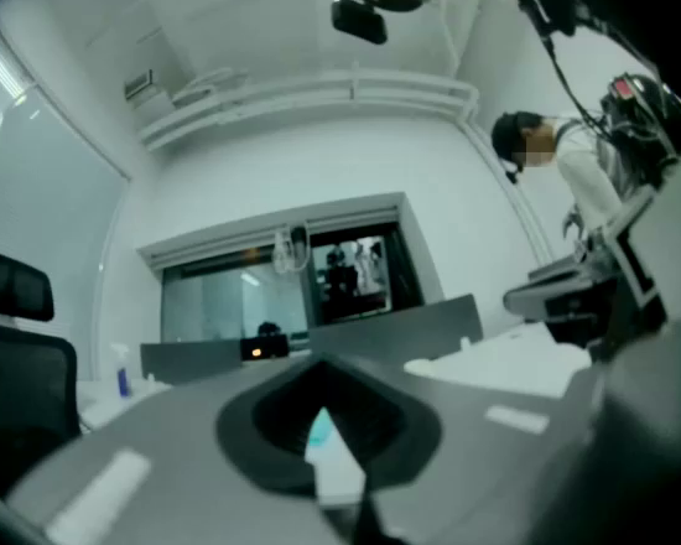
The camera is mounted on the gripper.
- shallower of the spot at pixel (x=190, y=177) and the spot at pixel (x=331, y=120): the spot at pixel (x=190, y=177)
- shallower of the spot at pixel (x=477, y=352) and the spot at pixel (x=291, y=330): the spot at pixel (x=477, y=352)
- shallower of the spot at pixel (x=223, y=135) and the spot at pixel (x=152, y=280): the spot at pixel (x=152, y=280)
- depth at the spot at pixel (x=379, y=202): 4.2 ft
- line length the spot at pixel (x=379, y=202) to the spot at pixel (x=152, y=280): 6.6 ft
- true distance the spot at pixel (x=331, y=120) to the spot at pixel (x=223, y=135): 3.7 ft
